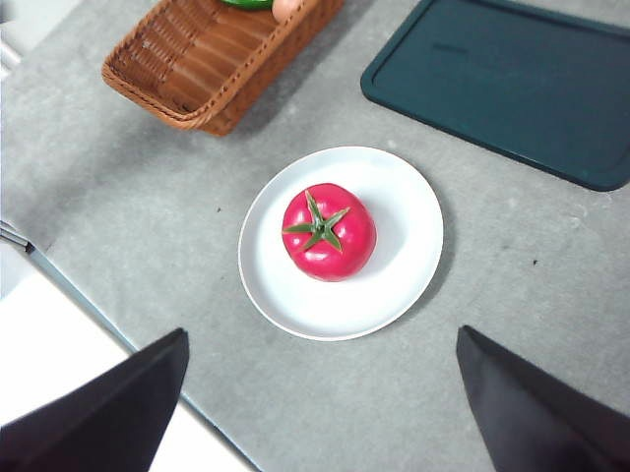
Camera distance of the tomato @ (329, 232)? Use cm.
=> 34.0 centimeters
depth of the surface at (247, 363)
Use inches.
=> 15.2 inches
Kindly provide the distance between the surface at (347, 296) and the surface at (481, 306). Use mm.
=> 108 millimeters
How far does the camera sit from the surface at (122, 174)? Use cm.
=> 52.4 centimeters
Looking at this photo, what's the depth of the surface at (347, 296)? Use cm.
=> 38.1 centimeters
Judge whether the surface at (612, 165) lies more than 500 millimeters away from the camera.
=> no
